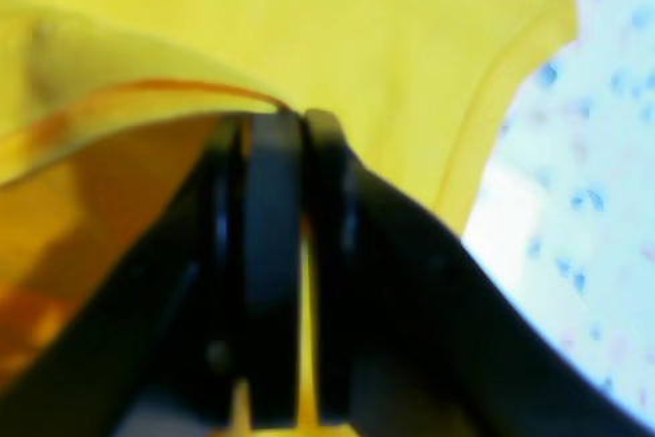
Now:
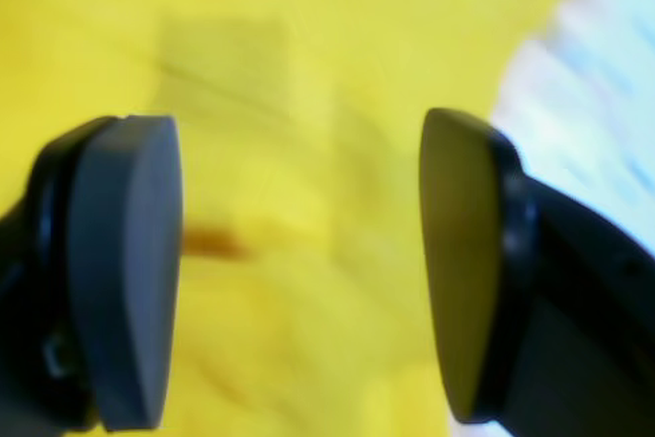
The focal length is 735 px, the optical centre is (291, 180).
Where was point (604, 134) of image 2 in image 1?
[571, 166]
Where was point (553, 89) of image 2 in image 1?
[535, 119]
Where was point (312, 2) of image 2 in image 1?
[349, 2]
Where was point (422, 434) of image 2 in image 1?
hidden
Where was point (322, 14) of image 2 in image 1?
[355, 13]
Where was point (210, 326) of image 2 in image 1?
hidden
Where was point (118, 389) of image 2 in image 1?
on the gripper
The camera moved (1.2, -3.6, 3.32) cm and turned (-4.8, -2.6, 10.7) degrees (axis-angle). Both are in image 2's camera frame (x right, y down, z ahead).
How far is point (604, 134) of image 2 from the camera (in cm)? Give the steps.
Match in image 1: (571, 166)
Lens distortion: small
With the camera's turn undone = (571, 166) rotated by (4.8, 2.6, -10.7) degrees = (599, 47)
Parallax in y = 47 - 134 = -87 px
Pixels from centre = 47 - 180 = -133 px
Depth = (focal length * move down - pixels from centre * move ahead) / parallax = (735 * (-3.6) - (-133) * 3.32) / (-87) = (-2646 - (-441.56)) / (-87) = -2204.44 / (-87) = 25.3 cm
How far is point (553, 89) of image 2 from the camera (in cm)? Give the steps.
Match in image 1: (535, 119)
Lens distortion: small
With the camera's turn undone = (535, 119) rotated by (4.8, 2.6, -10.7) degrees = (554, 6)
Parallax in y = 6 - 89 = -83 px
Pixels from centre = 6 - 180 = -174 px
Depth = (focal length * move down - pixels from centre * move ahead) / parallax = (735 * (-3.6) - (-174) * 3.32) / (-83) = (-2646 - (-577.68)) / (-83) = -2068.32 / (-83) = 24.9 cm
